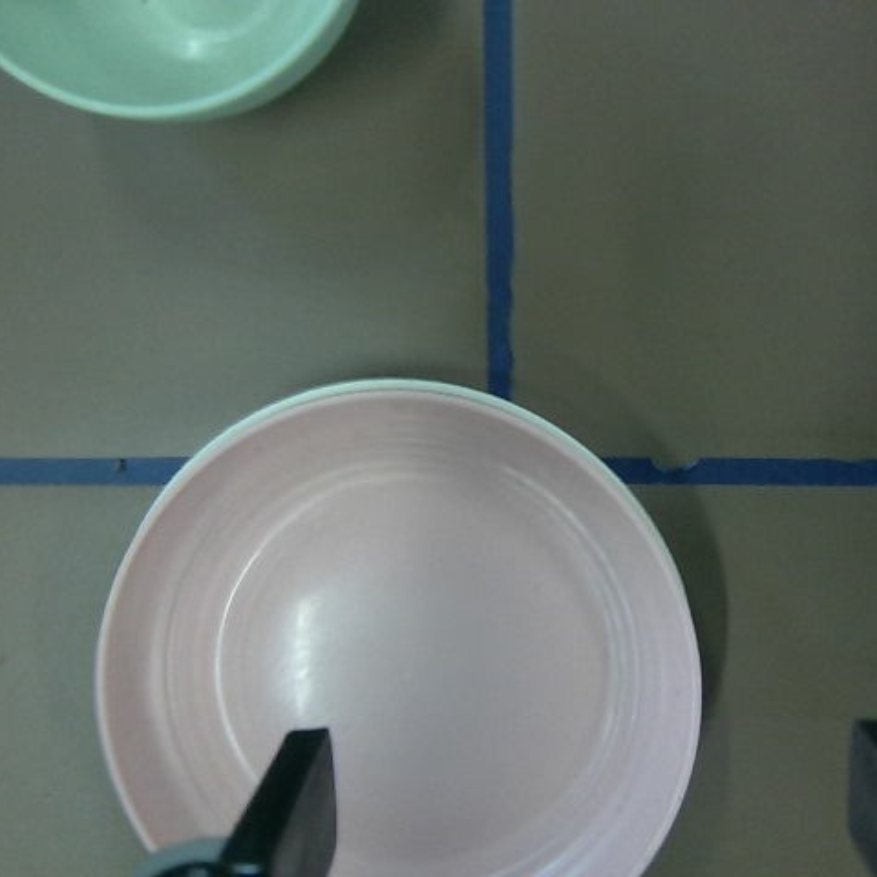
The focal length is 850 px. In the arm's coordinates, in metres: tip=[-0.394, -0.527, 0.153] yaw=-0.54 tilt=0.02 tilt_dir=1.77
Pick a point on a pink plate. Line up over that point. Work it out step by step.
Pink plate: pixel (395, 565)
Where the gripper would land: (560, 558)
Offset right in the image ~ -0.061 m
Offset up in the image ~ -0.003 m
Image right, in the arm's axes = (cos(yaw), sin(yaw)) = (cos(-0.54), sin(-0.54)) = (0.858, -0.514)
Image up, in the arm's axes = (-sin(yaw), cos(yaw)) = (0.514, 0.858)
Move = offset right * image right + offset up * image up = -0.061 * (0.858, -0.514) + (-0.003) * (0.514, 0.858) = (-0.054, 0.029) m
New position = tip + move = (-0.394, -0.527) + (-0.054, 0.029) = (-0.448, -0.498) m
Length of the move = sqrt((-0.054)**2 + 0.029**2) = 0.061 m
Lined up before moving (within 0.02 m)? 0.061 >= 0.02, so no
